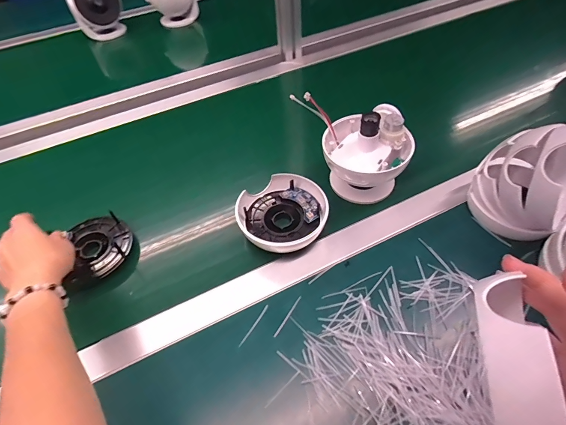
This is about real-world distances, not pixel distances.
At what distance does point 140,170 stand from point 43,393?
887 millimetres

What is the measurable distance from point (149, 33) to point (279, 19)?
448 millimetres

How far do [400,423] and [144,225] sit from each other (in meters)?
0.957

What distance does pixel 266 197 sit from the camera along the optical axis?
465 millimetres

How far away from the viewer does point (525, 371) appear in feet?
0.511

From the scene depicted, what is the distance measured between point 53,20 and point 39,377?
8.516 feet

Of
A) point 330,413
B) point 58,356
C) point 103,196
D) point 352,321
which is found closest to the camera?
point 58,356

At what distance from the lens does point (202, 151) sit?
0.997 m

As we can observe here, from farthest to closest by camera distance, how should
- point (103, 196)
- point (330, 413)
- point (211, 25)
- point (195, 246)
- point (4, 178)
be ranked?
point (211, 25)
point (103, 196)
point (4, 178)
point (195, 246)
point (330, 413)

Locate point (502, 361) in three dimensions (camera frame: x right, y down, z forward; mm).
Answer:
(108, 73, 162)

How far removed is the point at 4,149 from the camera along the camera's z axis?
0.743 meters

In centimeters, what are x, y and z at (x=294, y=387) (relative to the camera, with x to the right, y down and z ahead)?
(1.1, 17.5, 33.0)

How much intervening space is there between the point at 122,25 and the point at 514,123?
3.299 feet

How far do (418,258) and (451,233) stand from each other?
3.38 inches

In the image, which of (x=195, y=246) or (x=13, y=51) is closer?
(x=195, y=246)

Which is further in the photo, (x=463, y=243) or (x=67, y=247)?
(x=463, y=243)

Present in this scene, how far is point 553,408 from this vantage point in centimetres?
14.9

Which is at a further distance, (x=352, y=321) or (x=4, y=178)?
(x=4, y=178)

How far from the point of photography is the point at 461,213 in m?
0.448

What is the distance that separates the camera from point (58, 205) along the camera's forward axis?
938 millimetres

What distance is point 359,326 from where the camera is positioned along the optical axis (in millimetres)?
356

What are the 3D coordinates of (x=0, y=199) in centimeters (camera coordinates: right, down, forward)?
(-72.7, -3.5, 84.7)

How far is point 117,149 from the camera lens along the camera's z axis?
3.194ft
